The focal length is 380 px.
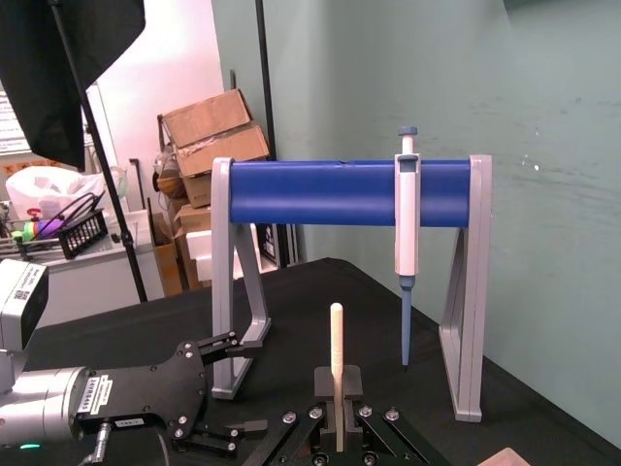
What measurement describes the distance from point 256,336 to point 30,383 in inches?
11.62

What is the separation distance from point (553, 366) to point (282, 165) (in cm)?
67.3

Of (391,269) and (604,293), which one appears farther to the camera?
(391,269)

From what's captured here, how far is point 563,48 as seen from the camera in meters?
0.596

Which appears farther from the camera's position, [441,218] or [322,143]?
[322,143]

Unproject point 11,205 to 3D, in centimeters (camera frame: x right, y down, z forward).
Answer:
(-101.7, -11.4, 126.9)

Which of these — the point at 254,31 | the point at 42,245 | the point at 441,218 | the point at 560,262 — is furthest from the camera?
the point at 254,31

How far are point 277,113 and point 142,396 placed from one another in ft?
5.154

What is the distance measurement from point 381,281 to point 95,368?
0.867m

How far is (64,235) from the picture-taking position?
1048 millimetres

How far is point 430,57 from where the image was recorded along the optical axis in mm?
846

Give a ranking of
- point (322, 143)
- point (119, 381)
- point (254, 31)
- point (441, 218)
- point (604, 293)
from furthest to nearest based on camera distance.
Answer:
point (254, 31) > point (322, 143) > point (604, 293) > point (441, 218) > point (119, 381)

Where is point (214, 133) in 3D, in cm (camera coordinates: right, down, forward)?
(-44.0, -46.9, 169.0)

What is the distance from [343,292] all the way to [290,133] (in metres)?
1.100

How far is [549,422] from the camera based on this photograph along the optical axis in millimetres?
407

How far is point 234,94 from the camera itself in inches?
66.35

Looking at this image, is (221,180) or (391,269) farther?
(391,269)

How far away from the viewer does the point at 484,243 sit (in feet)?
1.258

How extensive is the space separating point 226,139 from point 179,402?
1.520 m

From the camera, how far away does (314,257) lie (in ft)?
5.528

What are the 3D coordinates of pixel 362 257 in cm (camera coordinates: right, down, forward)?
(16.5, 6.3, 131.1)

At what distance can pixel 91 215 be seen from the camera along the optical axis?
3.768ft

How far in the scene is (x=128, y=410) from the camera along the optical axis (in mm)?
302
